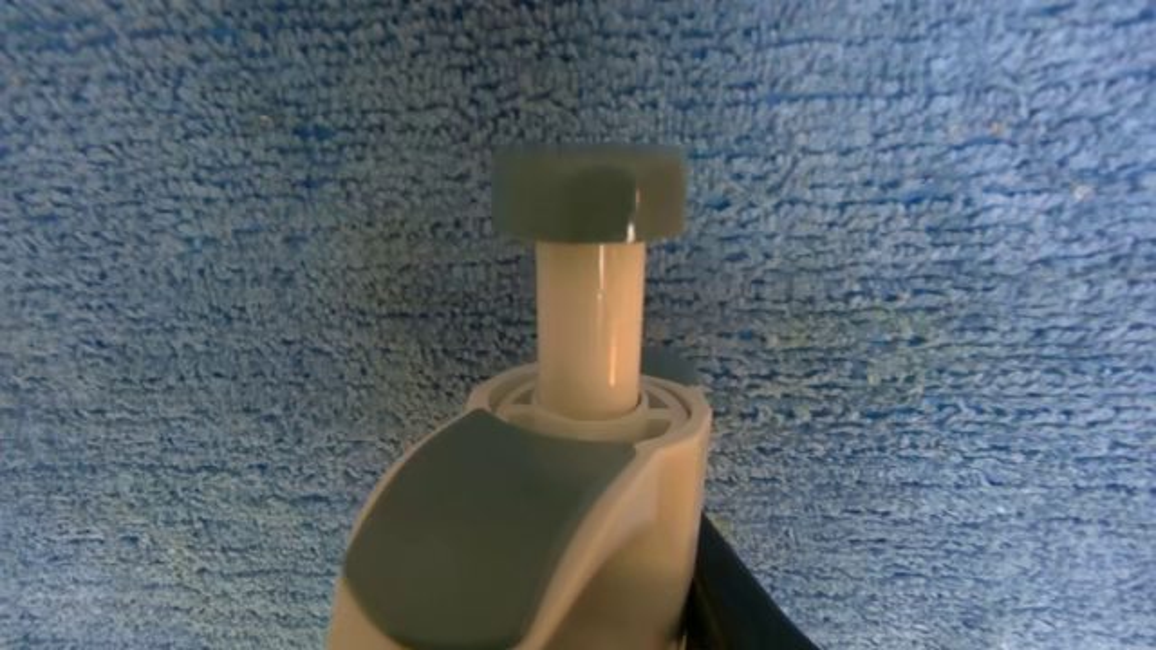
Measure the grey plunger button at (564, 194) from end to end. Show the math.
Actual size ≈ 2.2 cm
Edge pixels: (494, 194), (685, 194)
Apparent size = 685 − 494 = 191 px
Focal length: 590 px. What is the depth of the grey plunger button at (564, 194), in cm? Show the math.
Depth = focal length × actual size / apparent size = 590 × 2.2 / 191 = 6.8 cm
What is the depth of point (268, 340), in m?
0.10
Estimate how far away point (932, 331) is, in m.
0.09
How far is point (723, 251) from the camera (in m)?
0.09
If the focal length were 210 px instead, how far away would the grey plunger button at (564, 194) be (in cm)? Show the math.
Depth = focal length × actual size / apparent size = 210 × 2.2 / 191 = 2.4 cm
